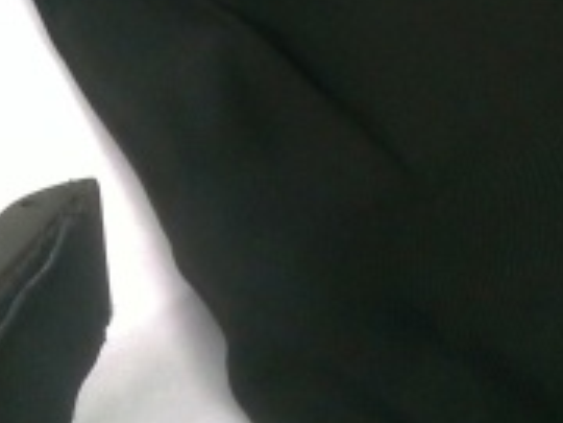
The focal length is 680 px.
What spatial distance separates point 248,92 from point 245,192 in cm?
2.6

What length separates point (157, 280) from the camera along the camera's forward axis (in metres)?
0.137

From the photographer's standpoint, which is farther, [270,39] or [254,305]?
[270,39]

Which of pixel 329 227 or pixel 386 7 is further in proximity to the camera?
pixel 386 7

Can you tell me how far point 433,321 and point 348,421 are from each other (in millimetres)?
27

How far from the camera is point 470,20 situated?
0.175m

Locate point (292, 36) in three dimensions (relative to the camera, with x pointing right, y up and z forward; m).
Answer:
(0.003, 0.043, 0.166)

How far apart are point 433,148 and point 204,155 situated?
53mm

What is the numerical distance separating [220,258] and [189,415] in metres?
0.031

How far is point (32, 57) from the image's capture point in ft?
0.509

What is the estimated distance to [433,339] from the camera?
0.138m

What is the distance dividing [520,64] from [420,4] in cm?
3.0

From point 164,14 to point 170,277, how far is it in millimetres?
67

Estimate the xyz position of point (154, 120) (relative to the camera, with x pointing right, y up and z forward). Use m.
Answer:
(-0.028, 0.020, 0.152)

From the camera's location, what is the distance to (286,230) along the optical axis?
0.144m

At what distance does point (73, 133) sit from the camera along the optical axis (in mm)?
148

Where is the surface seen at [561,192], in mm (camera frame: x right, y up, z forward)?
(65, 4, 156)

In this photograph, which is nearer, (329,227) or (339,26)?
(329,227)

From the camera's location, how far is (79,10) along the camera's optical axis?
16.2 cm

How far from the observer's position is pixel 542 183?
15.6 cm

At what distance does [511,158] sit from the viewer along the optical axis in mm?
158
